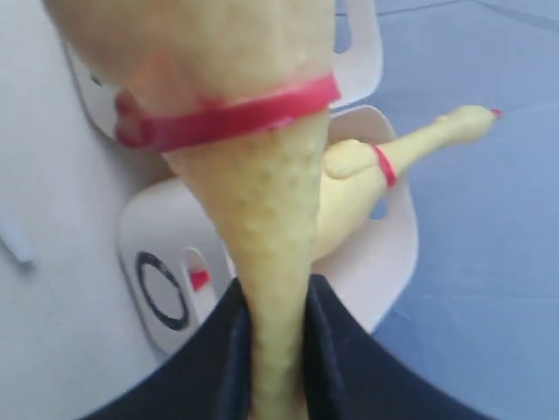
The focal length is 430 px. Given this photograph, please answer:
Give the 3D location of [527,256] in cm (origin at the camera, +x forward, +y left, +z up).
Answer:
(55.6, -31.9, -8.3)

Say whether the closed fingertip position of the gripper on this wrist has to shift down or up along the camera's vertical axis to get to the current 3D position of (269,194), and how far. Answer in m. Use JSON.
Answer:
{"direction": "up", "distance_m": 0.031}

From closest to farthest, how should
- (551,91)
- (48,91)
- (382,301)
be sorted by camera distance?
(48,91), (382,301), (551,91)

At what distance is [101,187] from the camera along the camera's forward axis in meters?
0.350

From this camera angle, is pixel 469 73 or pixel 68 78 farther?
pixel 469 73

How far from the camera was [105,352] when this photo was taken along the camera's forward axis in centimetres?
33.5

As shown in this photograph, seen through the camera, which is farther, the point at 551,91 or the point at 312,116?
the point at 551,91

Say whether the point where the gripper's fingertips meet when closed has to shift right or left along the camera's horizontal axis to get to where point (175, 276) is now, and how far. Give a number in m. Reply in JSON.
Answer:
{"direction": "left", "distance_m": 0.071}

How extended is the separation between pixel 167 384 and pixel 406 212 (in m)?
0.398

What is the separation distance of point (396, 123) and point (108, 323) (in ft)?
1.527

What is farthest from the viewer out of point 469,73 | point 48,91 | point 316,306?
point 469,73

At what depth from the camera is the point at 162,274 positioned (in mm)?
308

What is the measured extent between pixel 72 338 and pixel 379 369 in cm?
30.8

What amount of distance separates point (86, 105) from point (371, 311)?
0.952ft

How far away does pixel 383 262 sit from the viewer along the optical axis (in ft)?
1.414

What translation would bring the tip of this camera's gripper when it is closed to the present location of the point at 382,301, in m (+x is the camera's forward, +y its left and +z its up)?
(0.267, -0.093, -0.066)

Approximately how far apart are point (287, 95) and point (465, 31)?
0.546m

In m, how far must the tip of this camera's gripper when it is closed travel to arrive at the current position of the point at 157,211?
0.207

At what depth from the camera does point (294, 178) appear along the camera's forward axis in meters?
0.085

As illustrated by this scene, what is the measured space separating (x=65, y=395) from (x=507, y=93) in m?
0.545

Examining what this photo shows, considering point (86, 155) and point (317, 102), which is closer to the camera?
point (317, 102)

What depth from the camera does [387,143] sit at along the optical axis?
41.5cm

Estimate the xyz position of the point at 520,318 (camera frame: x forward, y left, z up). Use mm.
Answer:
(586, -326, -170)

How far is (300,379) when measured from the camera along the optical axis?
10.5 centimetres

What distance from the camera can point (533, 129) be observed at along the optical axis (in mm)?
513

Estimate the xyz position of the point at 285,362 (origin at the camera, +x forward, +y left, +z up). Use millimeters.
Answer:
(100, -2, -40)

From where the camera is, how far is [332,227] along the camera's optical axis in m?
0.318
